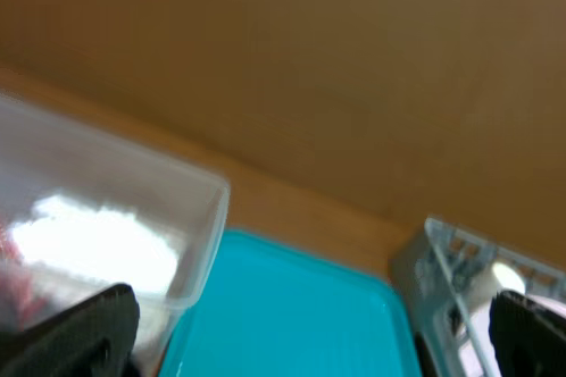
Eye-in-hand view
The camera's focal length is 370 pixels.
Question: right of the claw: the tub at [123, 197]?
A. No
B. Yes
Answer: A. No

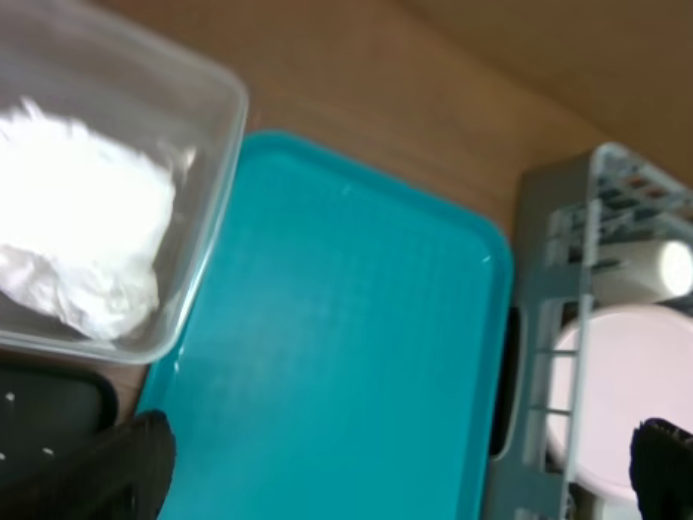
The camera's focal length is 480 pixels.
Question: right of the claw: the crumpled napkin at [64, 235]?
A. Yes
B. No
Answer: B. No

